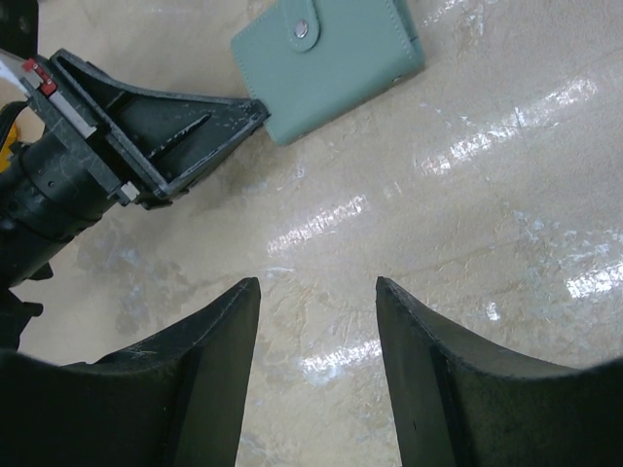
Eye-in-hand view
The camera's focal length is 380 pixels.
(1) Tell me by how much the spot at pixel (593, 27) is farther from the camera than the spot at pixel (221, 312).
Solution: 7.4 cm more distance.
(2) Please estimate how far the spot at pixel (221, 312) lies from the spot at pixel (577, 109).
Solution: Straight line: 19.3 cm.
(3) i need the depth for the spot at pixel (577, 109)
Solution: Estimated at 18.5 cm.
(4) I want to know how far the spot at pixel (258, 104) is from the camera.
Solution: Roughly 24.3 cm from the viewpoint.
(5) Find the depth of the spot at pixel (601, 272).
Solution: Estimated at 19.2 cm.
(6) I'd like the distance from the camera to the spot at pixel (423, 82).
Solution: The spot at pixel (423, 82) sits about 21.5 cm away.
